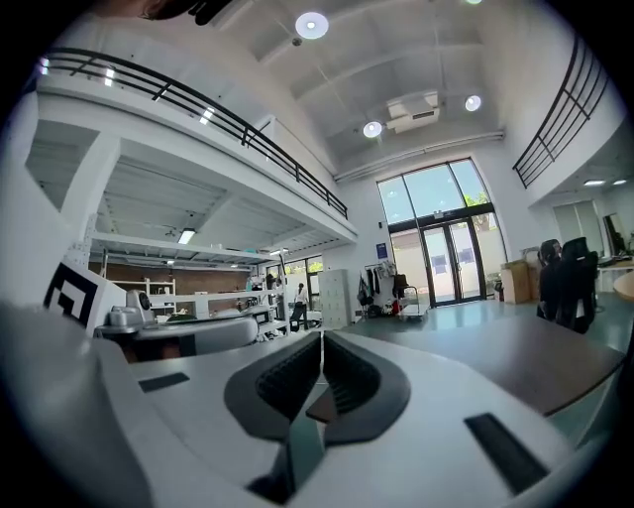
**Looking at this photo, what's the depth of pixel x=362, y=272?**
Looks like 15.0 ft.

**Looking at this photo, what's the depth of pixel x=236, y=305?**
Looks like 20.2 ft.

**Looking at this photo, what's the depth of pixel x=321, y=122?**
Looks like 11.9 ft.

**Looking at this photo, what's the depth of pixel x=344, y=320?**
Looks like 14.3 ft.

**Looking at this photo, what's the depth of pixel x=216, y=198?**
Looks like 6.7 ft.

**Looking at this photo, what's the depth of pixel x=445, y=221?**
Looks like 12.1 ft.

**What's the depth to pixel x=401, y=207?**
14.5 ft from the camera.

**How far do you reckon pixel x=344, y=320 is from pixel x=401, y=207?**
roughly 13.4 ft

